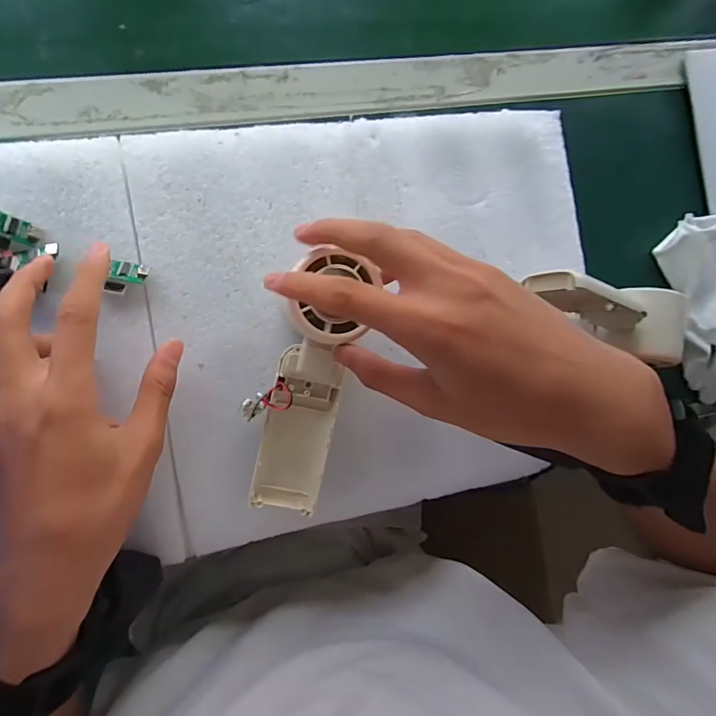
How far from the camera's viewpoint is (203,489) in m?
0.270

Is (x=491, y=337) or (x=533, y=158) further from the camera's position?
(x=533, y=158)

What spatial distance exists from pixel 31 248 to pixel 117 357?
83 mm

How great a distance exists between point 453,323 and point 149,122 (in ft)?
0.872

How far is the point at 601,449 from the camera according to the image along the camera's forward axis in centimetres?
20.0

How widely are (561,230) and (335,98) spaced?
0.206 meters

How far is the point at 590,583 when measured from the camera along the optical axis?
0.934 feet

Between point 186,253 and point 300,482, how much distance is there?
0.551 ft

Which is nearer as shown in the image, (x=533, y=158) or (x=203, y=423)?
(x=203, y=423)

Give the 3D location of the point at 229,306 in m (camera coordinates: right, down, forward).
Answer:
(-0.086, -0.034, 0.272)

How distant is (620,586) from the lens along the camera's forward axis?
0.271 metres

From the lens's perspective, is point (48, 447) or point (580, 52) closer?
point (48, 447)

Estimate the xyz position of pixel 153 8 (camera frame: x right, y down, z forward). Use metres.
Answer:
(-0.151, -0.257, 0.293)

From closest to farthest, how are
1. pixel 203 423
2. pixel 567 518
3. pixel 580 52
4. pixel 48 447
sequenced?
pixel 48 447
pixel 203 423
pixel 580 52
pixel 567 518

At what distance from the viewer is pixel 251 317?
0.276 metres

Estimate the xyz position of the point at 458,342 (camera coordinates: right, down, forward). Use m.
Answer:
(0.041, -0.006, 0.184)

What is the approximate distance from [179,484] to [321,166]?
0.773 feet

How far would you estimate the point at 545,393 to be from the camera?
19.1cm

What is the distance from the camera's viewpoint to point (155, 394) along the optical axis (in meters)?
0.226

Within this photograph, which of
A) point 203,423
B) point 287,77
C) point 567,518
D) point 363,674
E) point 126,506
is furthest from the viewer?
point 567,518

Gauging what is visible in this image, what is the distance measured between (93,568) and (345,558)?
26.0 cm

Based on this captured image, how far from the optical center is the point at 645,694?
0.692 feet

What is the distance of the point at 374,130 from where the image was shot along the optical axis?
0.303 metres
